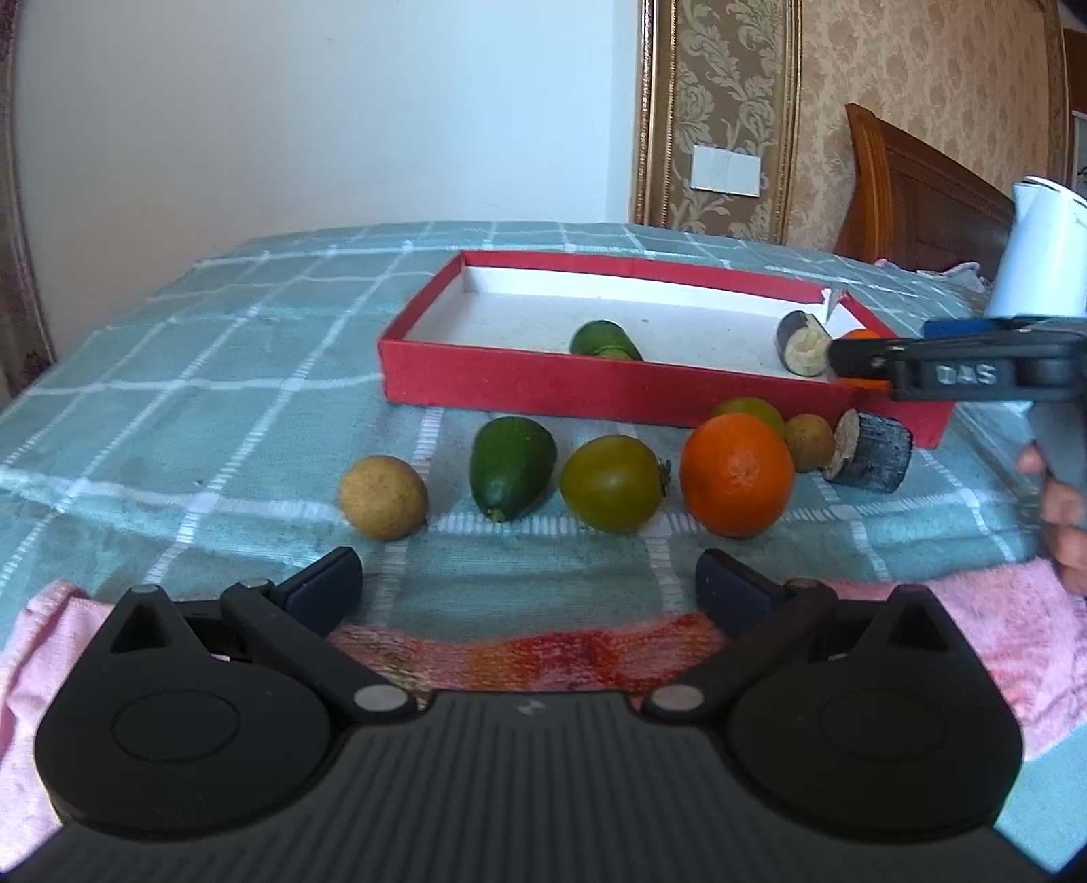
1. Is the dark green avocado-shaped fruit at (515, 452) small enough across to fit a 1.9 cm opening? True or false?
False
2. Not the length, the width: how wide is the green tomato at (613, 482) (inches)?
Around 1.3 in
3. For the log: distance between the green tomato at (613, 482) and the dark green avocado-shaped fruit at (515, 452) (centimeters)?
Around 3.6 cm
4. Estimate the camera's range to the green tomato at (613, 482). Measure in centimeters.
Around 16.4 cm
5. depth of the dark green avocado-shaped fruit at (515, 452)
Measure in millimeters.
Around 177 mm
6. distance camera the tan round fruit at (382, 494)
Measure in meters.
Around 0.159 m
